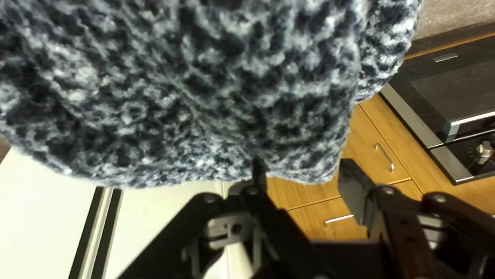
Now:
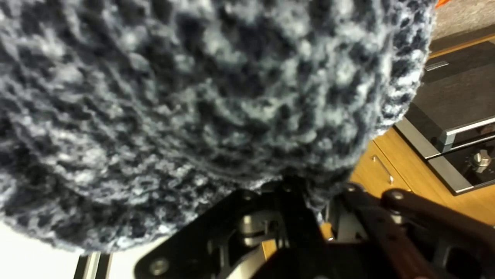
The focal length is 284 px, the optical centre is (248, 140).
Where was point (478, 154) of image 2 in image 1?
[481, 145]
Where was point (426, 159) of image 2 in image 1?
[428, 148]
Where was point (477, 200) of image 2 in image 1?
[476, 190]
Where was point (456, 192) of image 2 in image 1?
[456, 181]
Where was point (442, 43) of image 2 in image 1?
[454, 36]
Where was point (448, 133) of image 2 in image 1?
[452, 123]
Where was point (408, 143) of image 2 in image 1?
[411, 133]
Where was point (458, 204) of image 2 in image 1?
[457, 193]
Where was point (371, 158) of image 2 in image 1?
[373, 145]
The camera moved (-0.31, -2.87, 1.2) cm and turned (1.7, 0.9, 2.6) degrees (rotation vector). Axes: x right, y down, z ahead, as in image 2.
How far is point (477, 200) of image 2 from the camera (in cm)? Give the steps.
Match in image 1: (476, 190)
Lens distortion: small
Corrected for the turn = (476, 190) rotated by (-1.7, -0.9, -2.6) degrees = (472, 188)
Shift in y = 188 - 200 = -12 px
Pixels from centre = 188 - 140 = 48 px
Depth = (focal length · move down - pixels from centre · move ahead) / shift = (284 · (-2.87) - 48 · 1.2) / (-12) = (-815.08 - 57.6) / (-12) = -872.68 / (-12) = 72.7 cm
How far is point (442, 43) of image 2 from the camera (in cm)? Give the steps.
Match in image 1: (454, 36)
Lens distortion: small
Corrected for the turn = (454, 36) rotated by (-1.7, -0.9, -2.6) degrees = (441, 38)
Shift in y = 38 - 43 = -5 px, too small to triangulate
Depth ≈ 123.5 cm
